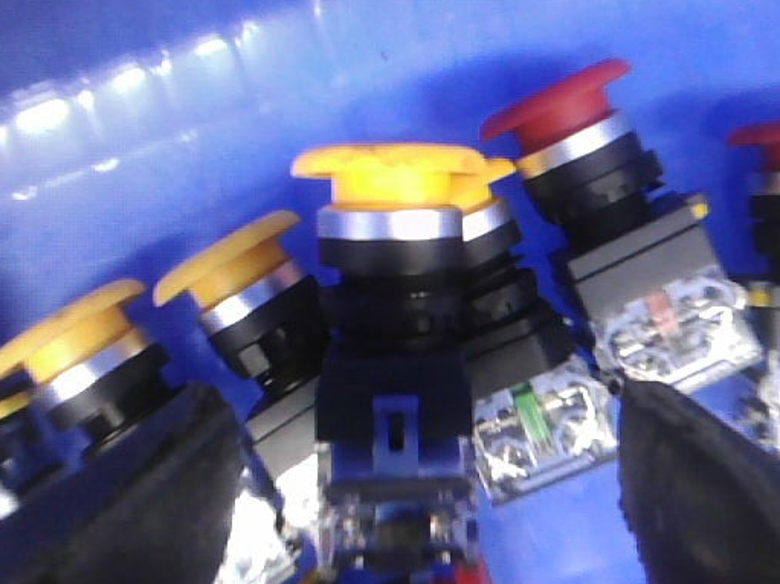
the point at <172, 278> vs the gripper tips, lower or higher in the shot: higher
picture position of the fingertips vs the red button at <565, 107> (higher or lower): lower
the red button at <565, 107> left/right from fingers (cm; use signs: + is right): 3
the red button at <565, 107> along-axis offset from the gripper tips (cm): 6
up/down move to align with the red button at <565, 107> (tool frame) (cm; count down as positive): -5
